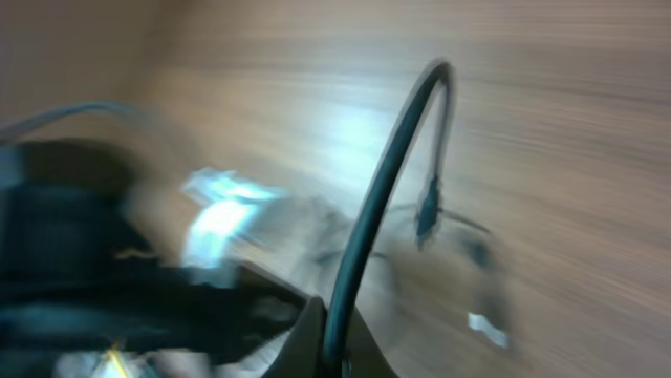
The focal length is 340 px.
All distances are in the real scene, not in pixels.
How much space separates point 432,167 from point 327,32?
0.260 metres

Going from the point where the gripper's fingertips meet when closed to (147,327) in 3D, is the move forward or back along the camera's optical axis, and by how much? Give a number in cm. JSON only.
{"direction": "forward", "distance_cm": 9.0}

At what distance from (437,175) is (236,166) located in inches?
12.05

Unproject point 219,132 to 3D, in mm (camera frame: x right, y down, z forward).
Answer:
(-186, -91, 560)

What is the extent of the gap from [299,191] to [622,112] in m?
0.335

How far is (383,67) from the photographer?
0.418 meters

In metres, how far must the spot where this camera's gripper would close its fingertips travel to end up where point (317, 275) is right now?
0.315

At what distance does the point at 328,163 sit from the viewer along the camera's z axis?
0.428 m

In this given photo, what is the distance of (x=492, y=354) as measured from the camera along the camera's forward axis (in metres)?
0.292

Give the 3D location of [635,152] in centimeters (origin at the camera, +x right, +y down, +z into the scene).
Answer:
(24.4, -2.8, 27.0)

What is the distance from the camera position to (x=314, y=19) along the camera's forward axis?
503 millimetres

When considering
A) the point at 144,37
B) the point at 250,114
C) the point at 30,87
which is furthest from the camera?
the point at 144,37

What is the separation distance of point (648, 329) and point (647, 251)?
5.6 centimetres

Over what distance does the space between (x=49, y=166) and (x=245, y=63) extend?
18.22 inches

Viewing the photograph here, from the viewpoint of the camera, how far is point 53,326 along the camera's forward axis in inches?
6.57

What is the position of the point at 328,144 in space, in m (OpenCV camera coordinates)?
(-0.004, -0.056, 0.435)

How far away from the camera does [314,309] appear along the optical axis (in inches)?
3.24

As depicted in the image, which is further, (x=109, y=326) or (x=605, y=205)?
(x=605, y=205)

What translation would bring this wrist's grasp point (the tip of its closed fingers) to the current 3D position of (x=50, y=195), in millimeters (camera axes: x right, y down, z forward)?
(-120, -32, 50)

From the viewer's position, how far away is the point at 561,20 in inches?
12.64

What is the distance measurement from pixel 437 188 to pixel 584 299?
151 millimetres

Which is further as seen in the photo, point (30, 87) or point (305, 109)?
point (30, 87)

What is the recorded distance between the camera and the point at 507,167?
1.042 ft

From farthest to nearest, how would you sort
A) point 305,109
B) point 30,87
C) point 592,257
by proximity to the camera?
point 30,87 → point 305,109 → point 592,257

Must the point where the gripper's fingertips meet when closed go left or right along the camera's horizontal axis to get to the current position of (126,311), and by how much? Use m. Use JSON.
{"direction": "left", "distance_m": 0.111}

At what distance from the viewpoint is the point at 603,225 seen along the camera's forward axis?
0.271 meters

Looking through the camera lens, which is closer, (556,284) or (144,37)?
(556,284)
